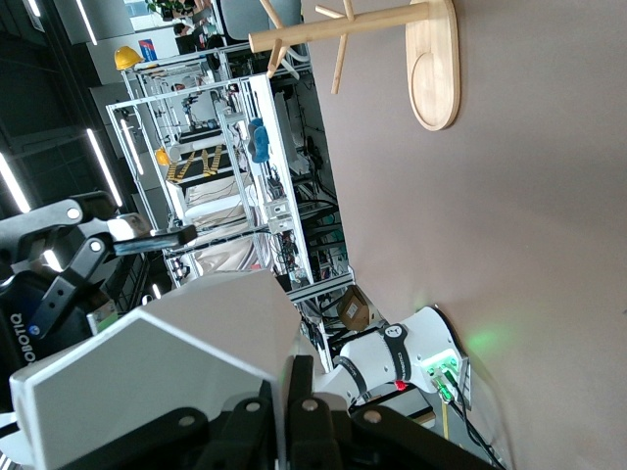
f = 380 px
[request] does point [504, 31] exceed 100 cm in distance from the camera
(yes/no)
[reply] no
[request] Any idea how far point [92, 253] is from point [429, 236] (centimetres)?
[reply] 70.0 cm
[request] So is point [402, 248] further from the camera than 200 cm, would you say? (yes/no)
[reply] no
